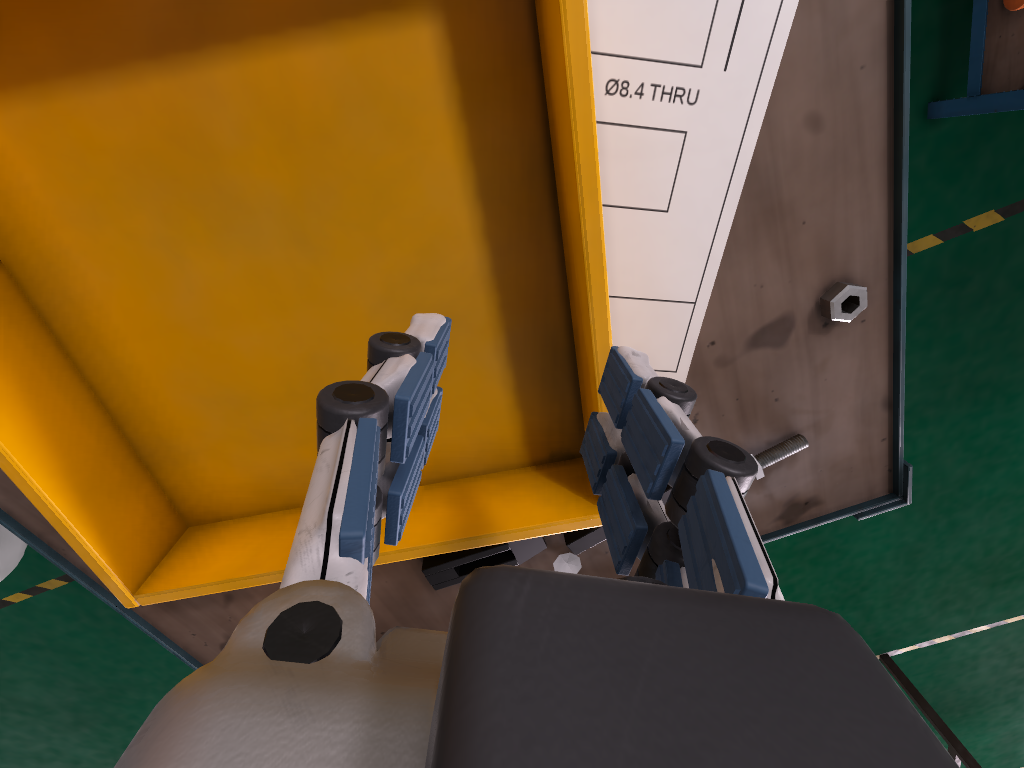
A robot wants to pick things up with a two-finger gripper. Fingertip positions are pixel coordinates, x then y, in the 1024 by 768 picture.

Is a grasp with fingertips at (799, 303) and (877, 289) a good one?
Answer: Yes

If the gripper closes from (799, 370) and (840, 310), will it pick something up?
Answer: No

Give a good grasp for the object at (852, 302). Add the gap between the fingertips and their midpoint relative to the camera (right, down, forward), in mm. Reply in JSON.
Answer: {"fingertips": [[815, 332], [859, 266]], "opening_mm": 47, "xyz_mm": [217, -56, 290]}

